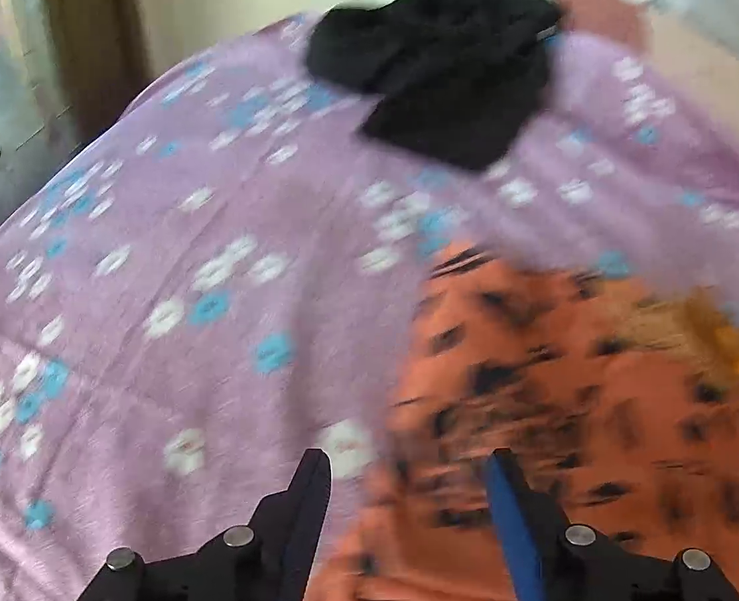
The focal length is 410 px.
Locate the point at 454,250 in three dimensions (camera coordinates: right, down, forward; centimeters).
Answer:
(4.6, -2.8, 21.6)

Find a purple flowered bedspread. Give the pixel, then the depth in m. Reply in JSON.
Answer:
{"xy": [142, 296], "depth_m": 0.227}

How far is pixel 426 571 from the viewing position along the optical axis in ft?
0.392

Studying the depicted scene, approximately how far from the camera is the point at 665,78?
31.0cm

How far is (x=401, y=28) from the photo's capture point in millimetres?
341

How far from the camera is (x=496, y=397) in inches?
6.22

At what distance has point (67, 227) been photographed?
0.278 m

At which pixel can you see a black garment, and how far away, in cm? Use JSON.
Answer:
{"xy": [447, 64], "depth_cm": 32.5}

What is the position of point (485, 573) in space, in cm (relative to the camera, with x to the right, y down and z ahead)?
(4.1, 9.8, 11.8)

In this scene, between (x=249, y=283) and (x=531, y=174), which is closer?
(x=249, y=283)

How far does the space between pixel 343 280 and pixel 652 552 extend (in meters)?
0.212

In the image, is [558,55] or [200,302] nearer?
[200,302]

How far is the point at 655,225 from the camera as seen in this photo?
0.288m

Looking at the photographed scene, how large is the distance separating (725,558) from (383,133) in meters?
0.376

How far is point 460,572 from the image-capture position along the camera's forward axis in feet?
0.390

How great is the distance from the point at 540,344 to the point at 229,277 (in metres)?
0.179

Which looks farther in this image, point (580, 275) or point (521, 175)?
point (521, 175)

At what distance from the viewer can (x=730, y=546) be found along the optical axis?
107mm

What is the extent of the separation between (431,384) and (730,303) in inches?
11.25
